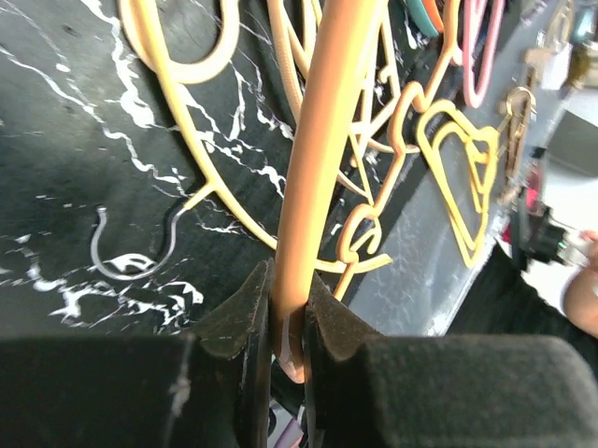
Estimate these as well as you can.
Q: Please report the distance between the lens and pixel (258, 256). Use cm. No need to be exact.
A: I'd estimate 30cm.
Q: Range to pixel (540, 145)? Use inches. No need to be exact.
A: The depth is 33in.
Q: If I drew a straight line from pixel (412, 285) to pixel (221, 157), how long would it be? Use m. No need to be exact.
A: 0.43m or so.
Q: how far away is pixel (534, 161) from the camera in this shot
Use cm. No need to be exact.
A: About 81cm.
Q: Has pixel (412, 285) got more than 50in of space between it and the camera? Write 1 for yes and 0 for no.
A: 0
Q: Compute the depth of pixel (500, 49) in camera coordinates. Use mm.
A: Maybe 496mm.
